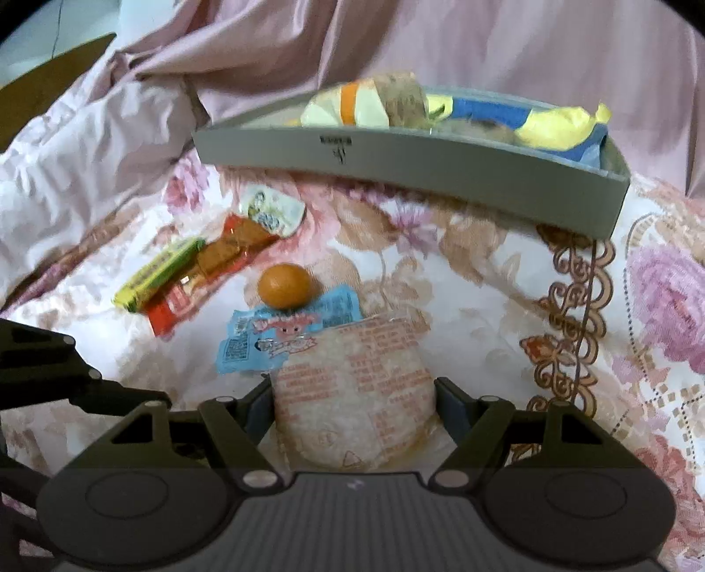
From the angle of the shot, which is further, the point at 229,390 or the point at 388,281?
the point at 388,281

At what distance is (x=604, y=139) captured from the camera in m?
0.18

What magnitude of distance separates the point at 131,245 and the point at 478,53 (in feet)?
1.75

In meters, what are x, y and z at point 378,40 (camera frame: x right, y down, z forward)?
(0.036, -0.435, 0.403)

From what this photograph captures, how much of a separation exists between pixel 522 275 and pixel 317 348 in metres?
0.12

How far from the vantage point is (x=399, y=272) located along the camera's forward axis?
0.22 metres

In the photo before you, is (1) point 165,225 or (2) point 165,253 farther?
(1) point 165,225

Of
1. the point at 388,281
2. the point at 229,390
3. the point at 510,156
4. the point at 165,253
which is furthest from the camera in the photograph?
the point at 165,253

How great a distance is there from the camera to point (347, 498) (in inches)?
2.00

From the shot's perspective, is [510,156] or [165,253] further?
[165,253]

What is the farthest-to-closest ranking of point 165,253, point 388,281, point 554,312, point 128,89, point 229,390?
point 128,89 → point 165,253 → point 388,281 → point 229,390 → point 554,312

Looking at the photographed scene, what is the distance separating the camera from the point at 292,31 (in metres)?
0.33

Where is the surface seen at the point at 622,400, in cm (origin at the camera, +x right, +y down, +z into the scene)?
(14.5, 5.2, 12.8)

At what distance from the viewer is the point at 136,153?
0.35 m

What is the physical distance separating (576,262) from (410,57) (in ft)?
1.46

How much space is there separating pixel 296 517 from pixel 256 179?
0.984 ft

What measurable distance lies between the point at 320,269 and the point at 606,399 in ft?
0.69

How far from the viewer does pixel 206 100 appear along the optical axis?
39.0 cm

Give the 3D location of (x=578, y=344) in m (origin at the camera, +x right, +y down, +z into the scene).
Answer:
(0.128, 0.023, 0.156)

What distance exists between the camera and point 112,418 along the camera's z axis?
169 millimetres

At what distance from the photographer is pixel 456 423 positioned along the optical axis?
107 millimetres

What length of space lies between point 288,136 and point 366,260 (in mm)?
105

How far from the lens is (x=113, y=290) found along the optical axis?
267 mm
